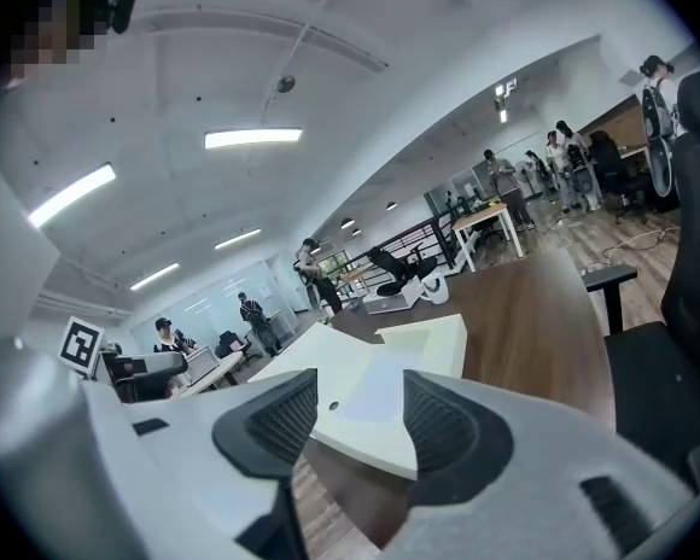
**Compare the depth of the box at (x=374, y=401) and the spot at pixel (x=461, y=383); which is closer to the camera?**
The spot at pixel (x=461, y=383), I think.

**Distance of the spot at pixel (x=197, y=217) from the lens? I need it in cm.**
It's about 361.9 cm away.

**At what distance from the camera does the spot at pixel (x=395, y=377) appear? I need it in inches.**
14.5 in.

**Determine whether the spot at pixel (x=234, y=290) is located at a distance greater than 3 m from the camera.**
yes

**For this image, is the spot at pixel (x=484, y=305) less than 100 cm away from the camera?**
yes

